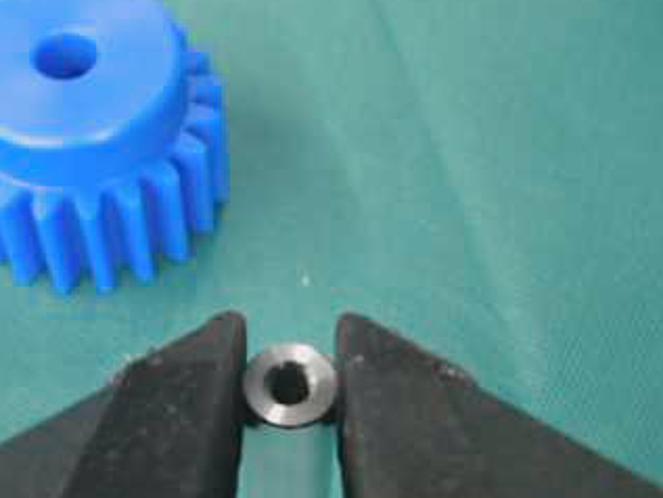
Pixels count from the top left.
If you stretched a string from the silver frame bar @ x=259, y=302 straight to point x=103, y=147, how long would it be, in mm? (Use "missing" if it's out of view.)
missing
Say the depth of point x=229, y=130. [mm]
333 mm
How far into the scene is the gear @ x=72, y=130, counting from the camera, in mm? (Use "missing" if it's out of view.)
275 mm
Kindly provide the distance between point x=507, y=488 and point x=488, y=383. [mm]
192 mm
